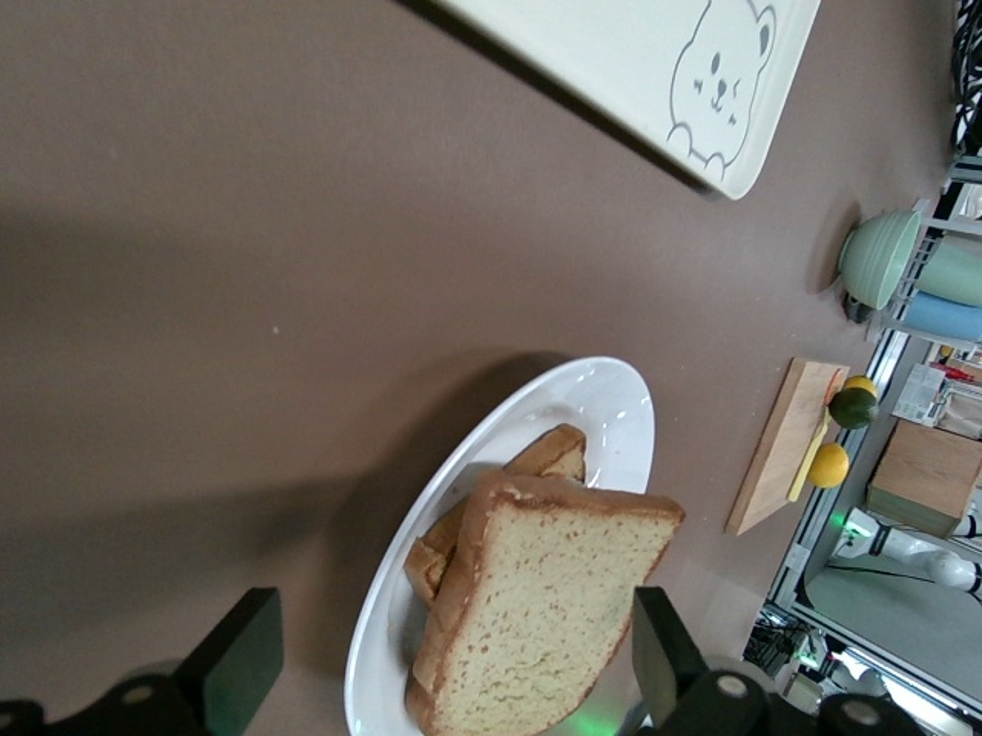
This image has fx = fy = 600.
Input: distance left right from fingers to the white plate near (599,394)?
Output: 6 centimeters to the right
Input: Estimate the vertical offset, in the gripper's frame, from the end-effector axis to the white plate near (599,394).
Output: 4 centimeters up
Input: The cream bear tray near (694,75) is the target. How far do I shift sideways and vertically to align?
Output: 11 centimeters to the right, 20 centimeters up
Input: how far forward along the gripper's axis is the cream bear tray relative to the finger tips
Output: 16 centimeters
Input: The white plate near (599,394) is how far from the camera?
Output: 30 centimeters
